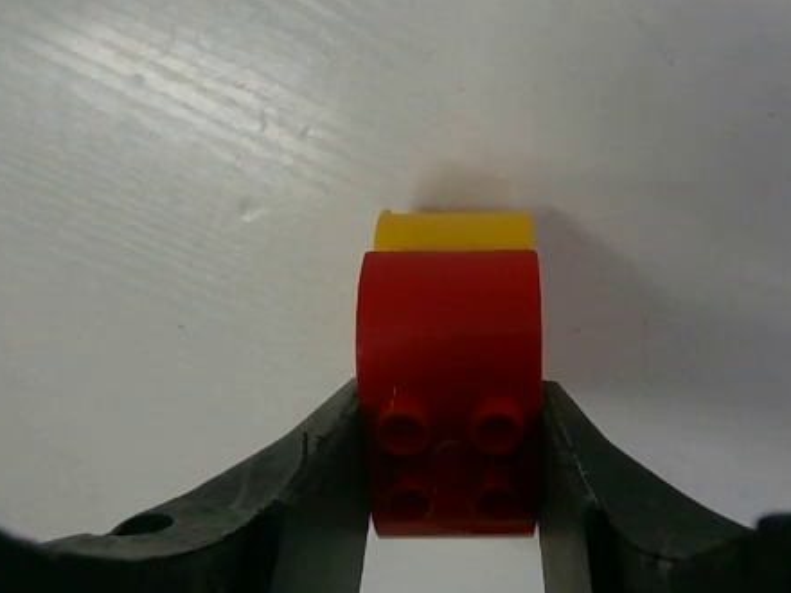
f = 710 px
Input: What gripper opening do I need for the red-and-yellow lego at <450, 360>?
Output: ~32mm
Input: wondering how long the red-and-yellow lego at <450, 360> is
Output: ~63mm
